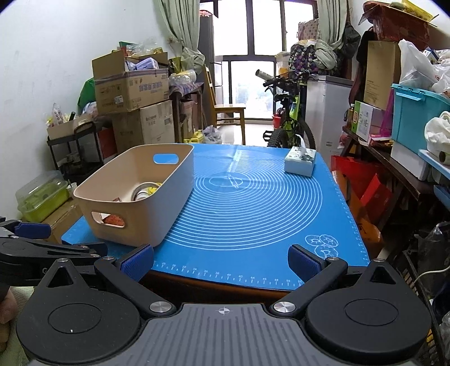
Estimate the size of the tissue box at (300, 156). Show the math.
True size ≈ 8.5 cm
Edges: (297, 174), (302, 147)
Size in pixels = √((302 - 297)² + (174 - 147)²) = 27 px
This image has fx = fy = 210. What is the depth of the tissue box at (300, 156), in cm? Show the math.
Depth = focal length · true size / size in pixels = 210 · 8.5 / 27 = 66.1 cm
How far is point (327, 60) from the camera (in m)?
1.532
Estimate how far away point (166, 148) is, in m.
0.564
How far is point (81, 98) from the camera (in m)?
1.169
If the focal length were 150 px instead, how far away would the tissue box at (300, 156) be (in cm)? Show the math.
Depth = focal length · true size / size in pixels = 150 · 8.5 / 27 = 47.2 cm
